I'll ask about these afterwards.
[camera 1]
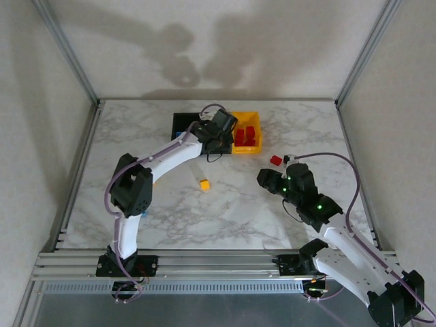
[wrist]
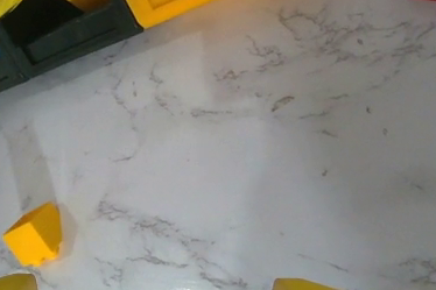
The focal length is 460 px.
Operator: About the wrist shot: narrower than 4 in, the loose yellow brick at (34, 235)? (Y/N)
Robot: Y
